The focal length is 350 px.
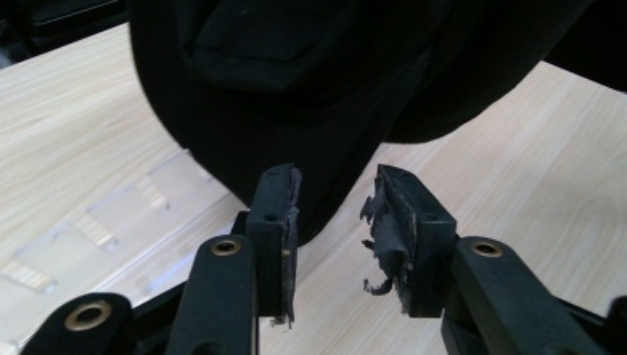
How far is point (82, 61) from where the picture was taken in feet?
1.311

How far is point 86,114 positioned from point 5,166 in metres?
0.081

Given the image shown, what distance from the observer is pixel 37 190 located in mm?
286

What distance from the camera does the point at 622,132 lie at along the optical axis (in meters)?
0.357

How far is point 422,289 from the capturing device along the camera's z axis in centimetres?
8.0

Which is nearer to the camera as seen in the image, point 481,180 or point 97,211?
point 97,211

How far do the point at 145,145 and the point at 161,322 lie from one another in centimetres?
29.3

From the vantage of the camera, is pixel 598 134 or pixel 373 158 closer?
pixel 373 158

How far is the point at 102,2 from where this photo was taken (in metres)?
0.948

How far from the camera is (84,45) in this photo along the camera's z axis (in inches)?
16.53

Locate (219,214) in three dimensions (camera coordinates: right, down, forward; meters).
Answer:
(-0.075, 0.029, 0.275)

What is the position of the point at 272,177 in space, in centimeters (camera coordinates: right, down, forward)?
(-1.2, 0.0, 9.8)

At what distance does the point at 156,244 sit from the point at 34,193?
12.4 centimetres

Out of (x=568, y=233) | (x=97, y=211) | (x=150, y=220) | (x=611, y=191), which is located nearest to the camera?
(x=97, y=211)

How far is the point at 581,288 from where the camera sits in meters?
0.252

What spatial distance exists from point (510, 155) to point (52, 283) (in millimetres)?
377

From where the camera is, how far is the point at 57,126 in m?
0.334
